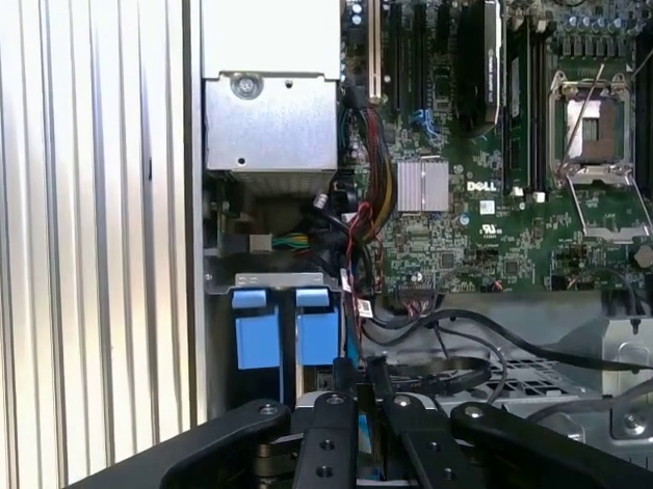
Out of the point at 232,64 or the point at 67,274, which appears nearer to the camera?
the point at 232,64

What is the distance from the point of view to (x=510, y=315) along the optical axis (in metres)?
0.376

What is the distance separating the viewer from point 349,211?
31.8cm

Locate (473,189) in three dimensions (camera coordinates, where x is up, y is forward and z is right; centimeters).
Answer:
(4.7, 35.5, 12.7)

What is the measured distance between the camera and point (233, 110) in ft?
0.634

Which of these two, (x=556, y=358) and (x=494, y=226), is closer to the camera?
(x=556, y=358)

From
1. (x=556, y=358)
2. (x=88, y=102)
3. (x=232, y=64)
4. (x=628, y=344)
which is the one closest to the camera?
(x=232, y=64)

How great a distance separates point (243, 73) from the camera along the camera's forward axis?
193 mm

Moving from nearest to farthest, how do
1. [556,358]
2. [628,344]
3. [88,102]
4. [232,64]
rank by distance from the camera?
[232,64] → [628,344] → [556,358] → [88,102]

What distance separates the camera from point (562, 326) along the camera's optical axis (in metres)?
0.380

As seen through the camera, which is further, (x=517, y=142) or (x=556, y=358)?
(x=517, y=142)

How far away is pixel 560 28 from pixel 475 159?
137mm

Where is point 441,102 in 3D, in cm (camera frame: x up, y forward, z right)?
(12.1, 34.9, 9.7)

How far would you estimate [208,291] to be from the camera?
7.95 inches

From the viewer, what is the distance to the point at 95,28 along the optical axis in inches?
13.21

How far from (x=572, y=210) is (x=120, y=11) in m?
0.423

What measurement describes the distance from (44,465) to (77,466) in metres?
0.026

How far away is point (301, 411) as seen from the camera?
10.6cm

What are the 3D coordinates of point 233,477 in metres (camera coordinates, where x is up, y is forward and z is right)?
(-0.053, 0.092, -0.021)

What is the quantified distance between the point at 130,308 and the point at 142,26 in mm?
236

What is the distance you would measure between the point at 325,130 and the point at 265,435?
0.144 m

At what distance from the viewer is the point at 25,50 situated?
329 mm

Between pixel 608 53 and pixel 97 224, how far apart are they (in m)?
0.462
